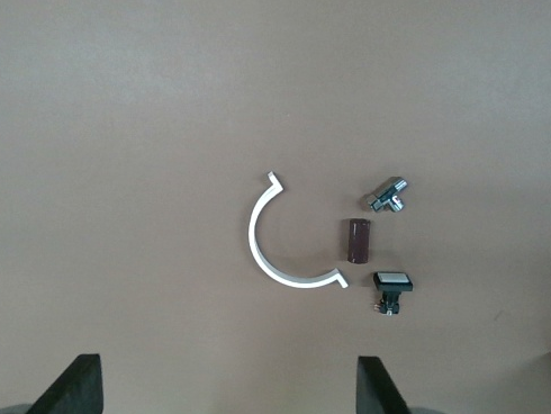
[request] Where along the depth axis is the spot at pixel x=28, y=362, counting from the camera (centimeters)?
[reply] I'd say 69.1 cm.
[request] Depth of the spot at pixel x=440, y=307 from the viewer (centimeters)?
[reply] Roughly 67.6 cm from the viewpoint.
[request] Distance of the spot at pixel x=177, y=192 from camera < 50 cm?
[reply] no
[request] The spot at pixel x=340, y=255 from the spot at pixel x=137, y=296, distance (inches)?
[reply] 12.6 in or so.
